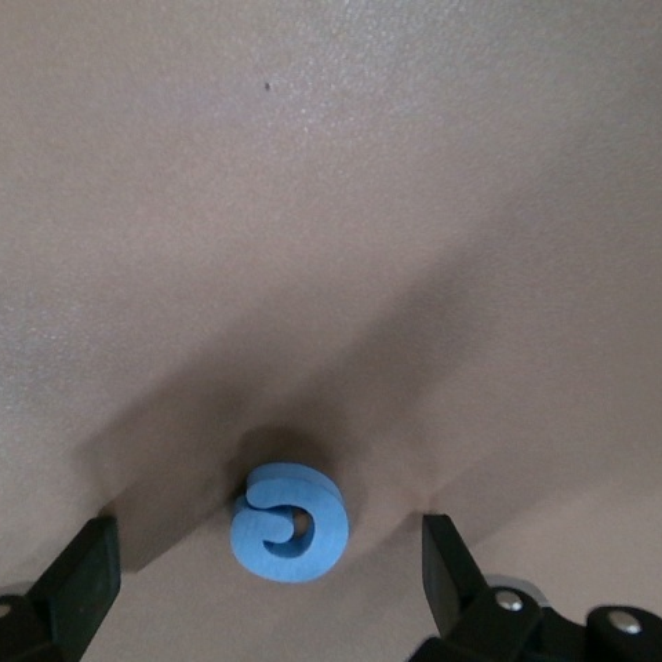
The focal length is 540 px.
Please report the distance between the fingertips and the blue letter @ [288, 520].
approx. 0.026 m

